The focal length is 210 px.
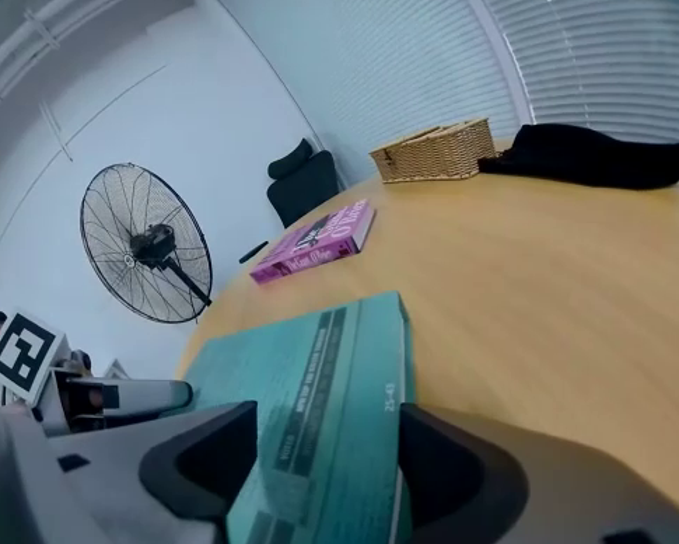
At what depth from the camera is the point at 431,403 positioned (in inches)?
4.00

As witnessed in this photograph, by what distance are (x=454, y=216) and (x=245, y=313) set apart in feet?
1.14

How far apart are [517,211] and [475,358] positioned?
19.5 cm

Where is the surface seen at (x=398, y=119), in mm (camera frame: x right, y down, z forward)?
(232, -599, 741)

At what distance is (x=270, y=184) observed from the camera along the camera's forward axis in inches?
53.00

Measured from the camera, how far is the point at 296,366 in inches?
4.43

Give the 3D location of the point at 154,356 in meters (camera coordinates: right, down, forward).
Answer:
(-1.364, 0.592, 1.164)

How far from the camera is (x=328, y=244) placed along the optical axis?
31.2cm

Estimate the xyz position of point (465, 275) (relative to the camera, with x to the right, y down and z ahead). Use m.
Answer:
(0.109, 0.001, 0.170)

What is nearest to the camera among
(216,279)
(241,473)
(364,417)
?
(241,473)

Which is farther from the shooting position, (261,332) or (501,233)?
(501,233)

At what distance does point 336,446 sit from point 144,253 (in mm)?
1042

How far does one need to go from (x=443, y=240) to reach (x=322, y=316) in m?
0.17

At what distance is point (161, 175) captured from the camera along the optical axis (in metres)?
1.02

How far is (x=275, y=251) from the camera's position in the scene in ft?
1.44

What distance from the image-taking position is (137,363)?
1.10 m

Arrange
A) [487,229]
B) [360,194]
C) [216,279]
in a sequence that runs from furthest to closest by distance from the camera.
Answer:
1. [216,279]
2. [360,194]
3. [487,229]

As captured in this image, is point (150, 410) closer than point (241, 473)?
No

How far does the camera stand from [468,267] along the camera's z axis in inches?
6.90

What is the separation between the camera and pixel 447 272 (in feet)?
0.60

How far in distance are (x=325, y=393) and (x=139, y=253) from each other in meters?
1.02

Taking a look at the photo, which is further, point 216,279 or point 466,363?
point 216,279

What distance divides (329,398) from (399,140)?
512mm
